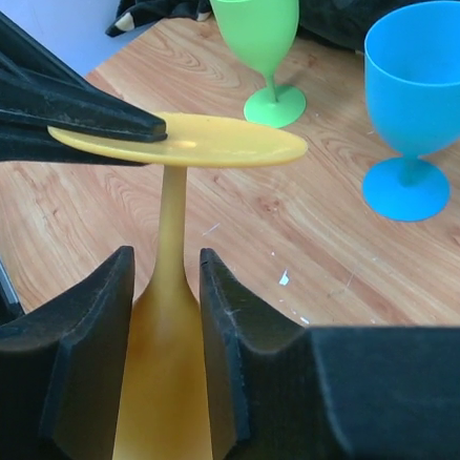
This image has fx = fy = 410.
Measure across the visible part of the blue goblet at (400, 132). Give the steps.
True size ~ 18.1 cm
Edge pixels: (369, 206), (457, 1)
Size in pixels = sqrt((457 - 369)**2 + (206 - 1)**2) = 223 px
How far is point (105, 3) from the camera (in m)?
0.682
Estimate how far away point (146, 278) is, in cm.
42.1
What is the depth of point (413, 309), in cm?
32.9
